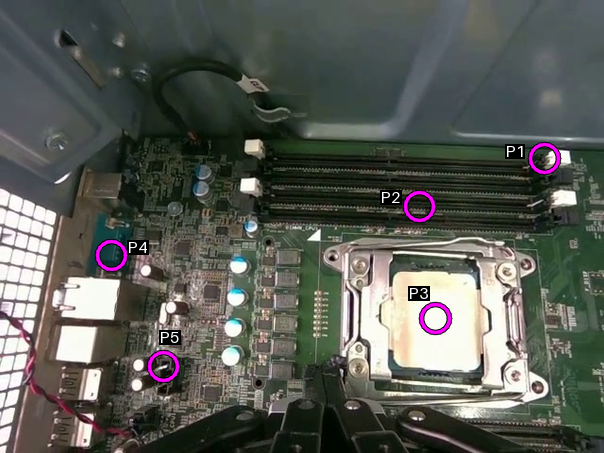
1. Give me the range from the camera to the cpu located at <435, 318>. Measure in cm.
The camera's distance to the cpu located at <435, 318> comes out to 17.0 cm.
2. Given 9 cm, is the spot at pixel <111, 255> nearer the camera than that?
No
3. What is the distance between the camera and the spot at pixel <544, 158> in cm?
From the viewpoint of this photo, the spot at pixel <544, 158> is 18.1 cm away.
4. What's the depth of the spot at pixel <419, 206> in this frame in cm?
The estimated depth of the spot at pixel <419, 206> from the camera is 19.0 cm.
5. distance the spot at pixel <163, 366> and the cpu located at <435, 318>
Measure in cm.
The spot at pixel <163, 366> and the cpu located at <435, 318> are 12.5 cm apart.
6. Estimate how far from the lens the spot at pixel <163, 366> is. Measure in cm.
As far as I can tell, the spot at pixel <163, 366> is 16.8 cm from the camera.
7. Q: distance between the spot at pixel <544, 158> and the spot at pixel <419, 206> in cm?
The straight-line distance between the spot at pixel <544, 158> and the spot at pixel <419, 206> is 6.4 cm.
